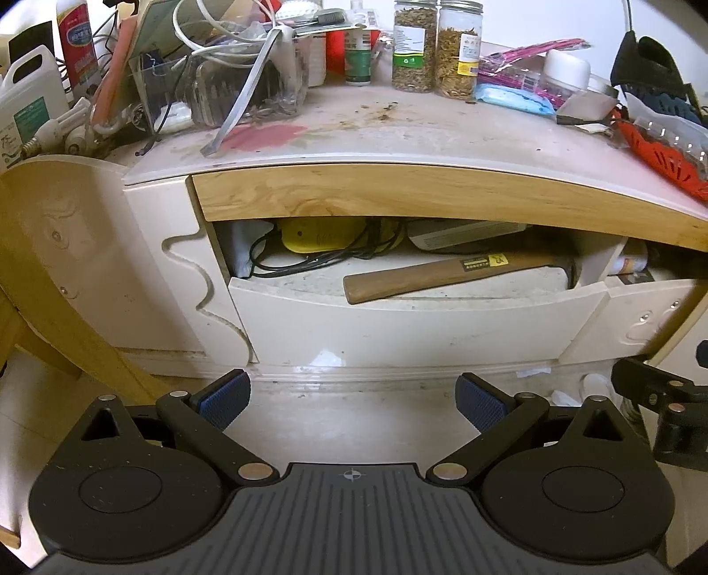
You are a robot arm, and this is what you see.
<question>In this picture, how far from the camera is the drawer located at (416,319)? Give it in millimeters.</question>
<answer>Looking through the camera, the drawer located at (416,319) is about 375 millimeters away.</answer>
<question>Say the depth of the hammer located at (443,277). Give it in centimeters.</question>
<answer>The depth of the hammer located at (443,277) is 37 centimeters.</answer>
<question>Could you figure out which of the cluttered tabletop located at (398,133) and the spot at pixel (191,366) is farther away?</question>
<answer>Between the spot at pixel (191,366) and the cluttered tabletop located at (398,133), the one that lies farther from the camera is the spot at pixel (191,366).</answer>
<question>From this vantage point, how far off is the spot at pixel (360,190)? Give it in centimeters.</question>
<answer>The distance between the lens and the spot at pixel (360,190) is 26 centimeters.</answer>
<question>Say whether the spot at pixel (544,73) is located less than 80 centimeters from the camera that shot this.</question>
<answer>Yes.</answer>
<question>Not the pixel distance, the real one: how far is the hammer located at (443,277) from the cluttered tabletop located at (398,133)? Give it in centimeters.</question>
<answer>The 3D distance between the hammer located at (443,277) and the cluttered tabletop located at (398,133) comes to 17 centimeters.</answer>
